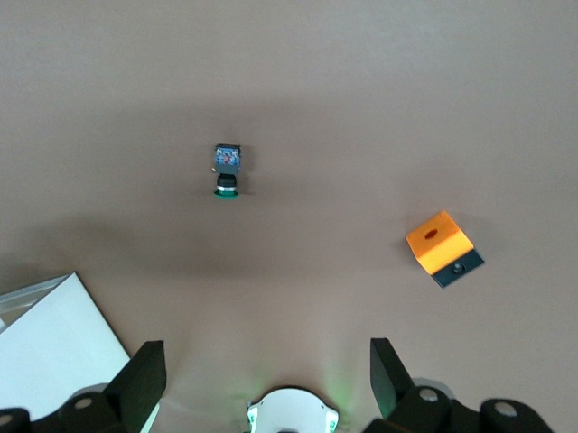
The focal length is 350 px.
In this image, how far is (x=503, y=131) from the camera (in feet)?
1.579

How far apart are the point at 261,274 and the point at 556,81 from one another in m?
0.510

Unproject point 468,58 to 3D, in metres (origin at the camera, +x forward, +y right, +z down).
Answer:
(0.450, 0.230, -0.208)

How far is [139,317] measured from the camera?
67.1cm

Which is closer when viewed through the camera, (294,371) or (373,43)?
(373,43)

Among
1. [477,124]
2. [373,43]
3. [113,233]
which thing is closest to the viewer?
[373,43]

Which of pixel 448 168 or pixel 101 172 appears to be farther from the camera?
pixel 101 172

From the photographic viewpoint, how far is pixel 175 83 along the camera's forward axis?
1.617 feet

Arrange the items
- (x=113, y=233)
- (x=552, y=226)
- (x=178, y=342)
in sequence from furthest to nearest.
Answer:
(x=178, y=342) → (x=113, y=233) → (x=552, y=226)

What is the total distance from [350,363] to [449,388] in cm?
20.1

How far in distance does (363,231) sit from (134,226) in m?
0.384

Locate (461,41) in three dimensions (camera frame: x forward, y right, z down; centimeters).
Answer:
(44.3, 21.8, -22.6)

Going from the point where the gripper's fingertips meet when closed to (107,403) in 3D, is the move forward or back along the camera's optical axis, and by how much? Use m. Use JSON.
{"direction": "back", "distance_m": 0.059}

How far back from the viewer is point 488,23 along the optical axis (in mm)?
433

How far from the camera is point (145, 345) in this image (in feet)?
0.481

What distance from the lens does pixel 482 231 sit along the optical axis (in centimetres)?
54.2

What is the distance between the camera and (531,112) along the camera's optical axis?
46.9cm

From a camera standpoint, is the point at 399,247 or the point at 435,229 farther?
the point at 399,247

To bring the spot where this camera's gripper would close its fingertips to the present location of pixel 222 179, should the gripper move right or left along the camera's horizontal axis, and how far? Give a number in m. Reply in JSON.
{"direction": "left", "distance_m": 0.091}

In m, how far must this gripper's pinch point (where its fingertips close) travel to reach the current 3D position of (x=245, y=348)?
0.558

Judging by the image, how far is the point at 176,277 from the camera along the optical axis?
625 mm

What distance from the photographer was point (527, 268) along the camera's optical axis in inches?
22.09

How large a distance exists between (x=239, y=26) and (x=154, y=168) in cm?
24.4

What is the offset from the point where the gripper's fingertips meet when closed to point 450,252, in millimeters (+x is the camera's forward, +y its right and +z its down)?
(315, 230, -13)

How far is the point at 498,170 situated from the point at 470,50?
171 mm

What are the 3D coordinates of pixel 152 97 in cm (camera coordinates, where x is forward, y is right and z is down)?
(50.4, -20.1, -17.4)

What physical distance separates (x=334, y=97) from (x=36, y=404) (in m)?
0.610
